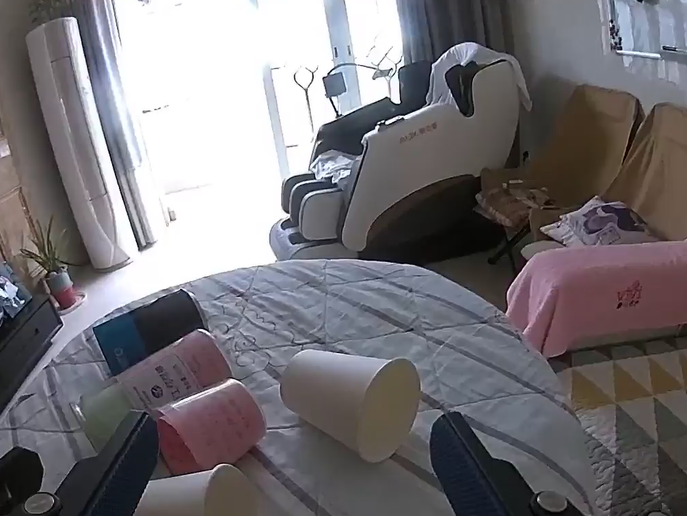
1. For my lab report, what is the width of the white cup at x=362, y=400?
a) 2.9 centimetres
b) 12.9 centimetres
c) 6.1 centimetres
c)
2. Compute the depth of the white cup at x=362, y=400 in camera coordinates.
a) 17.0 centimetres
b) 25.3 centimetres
b)
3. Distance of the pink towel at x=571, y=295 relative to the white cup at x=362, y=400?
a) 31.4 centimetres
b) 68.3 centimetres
b)
